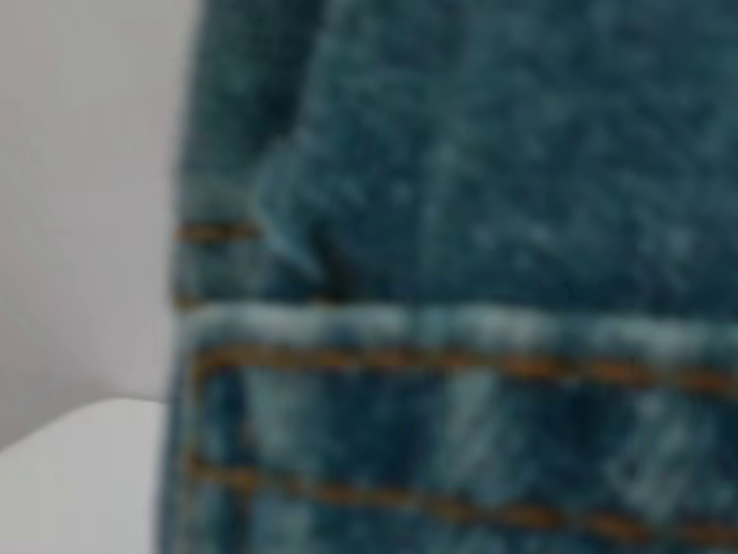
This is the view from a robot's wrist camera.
Q: please estimate depth for the spot at pixel 85,2
(in centimeters) Tell me briefly.
A: 57.4 centimetres.
Q: From where this photo was taken, how far away is the spot at pixel 113,343 (centimeters)? Tell me briefly.
A: Looks like 65.0 centimetres.
Q: Estimate the distance from the camera to the spot at pixel 140,276. (in centimeters) Tell me briefly.
A: About 63.1 centimetres.
Q: is the spot at pixel 8,239 closer than 100 centimetres to the camera
Return a boolean.
A: true
Q: is the camera less than 100 centimetres away from the spot at pixel 58,473
Return a boolean.
A: true
Q: What's the range from the camera to the spot at pixel 120,317 (centimeters)? Tell me briefly.
A: Looks like 64.3 centimetres.
Q: Quick one: depth of the spot at pixel 13,471 (centimeters)? Tell me briefly.
A: Somewhere near 61.3 centimetres.
Q: Distance of the spot at pixel 58,473 relative to the spot at pixel 140,276 (centimeters)? Answer in a sentence.
A: The distance is about 11.8 centimetres.
